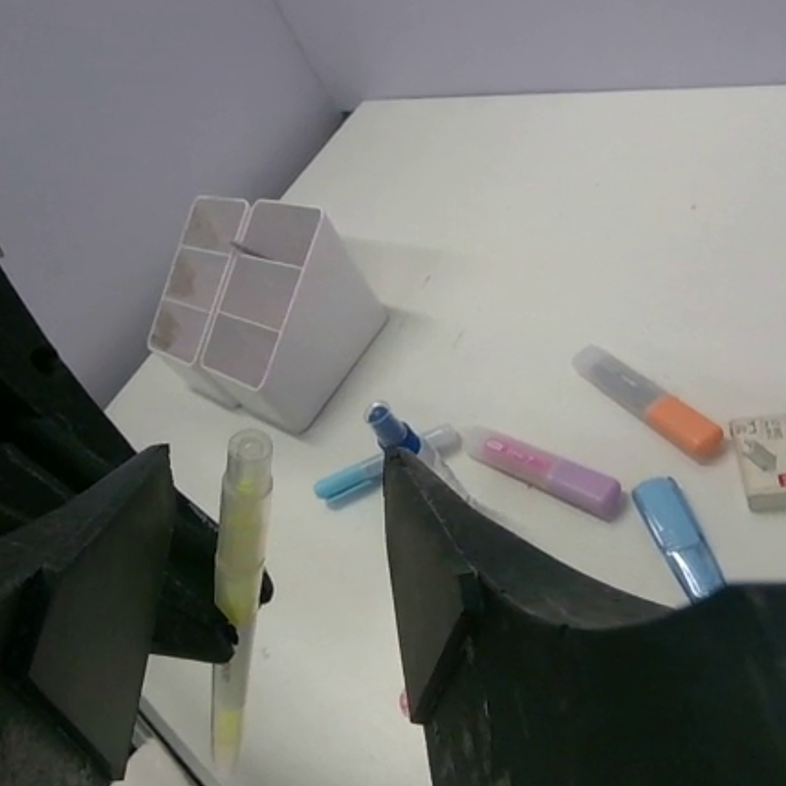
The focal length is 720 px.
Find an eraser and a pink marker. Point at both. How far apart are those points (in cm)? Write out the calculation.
Eraser: at (761, 440), depth ≈ 41.4 cm
Pink marker: at (550, 473), depth ≈ 47.1 cm
Offset in the image plane ≈ 10.7 cm
Depth offset = 47.1 − 41.4 = 5.7 cm
Straight-line distance = √(offset in the image plane² + depth offset²) = √(10.7² + 5.7²) = 12.1 cm
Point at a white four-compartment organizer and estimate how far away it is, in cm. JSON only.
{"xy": [310, 314], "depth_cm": 59.9}
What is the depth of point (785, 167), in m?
0.542
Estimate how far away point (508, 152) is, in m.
0.729
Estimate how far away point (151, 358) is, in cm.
84.8
